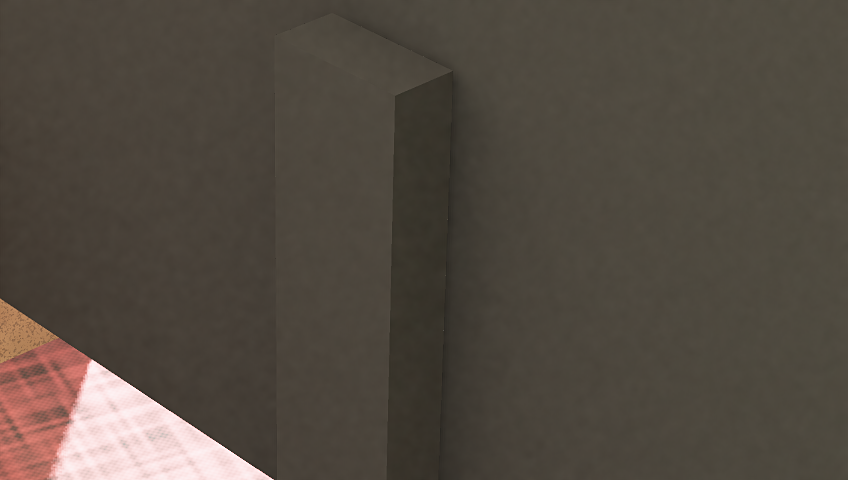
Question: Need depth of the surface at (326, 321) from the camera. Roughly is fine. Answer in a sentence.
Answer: The surface at (326, 321) lies at roughly 808 millimetres from the camera.

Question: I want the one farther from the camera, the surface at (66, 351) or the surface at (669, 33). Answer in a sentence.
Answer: Measured from the camera, the farther of the surface at (66, 351) and the surface at (669, 33) is the surface at (66, 351).

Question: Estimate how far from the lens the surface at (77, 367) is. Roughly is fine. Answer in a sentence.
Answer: The estimated depth of the surface at (77, 367) from the camera is 1108 millimetres.

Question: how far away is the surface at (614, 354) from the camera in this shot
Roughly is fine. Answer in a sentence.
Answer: The surface at (614, 354) appears at a camera distance of 751 millimetres.

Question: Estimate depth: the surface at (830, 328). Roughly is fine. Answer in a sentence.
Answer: The distance between the lens and the surface at (830, 328) is 681 millimetres.

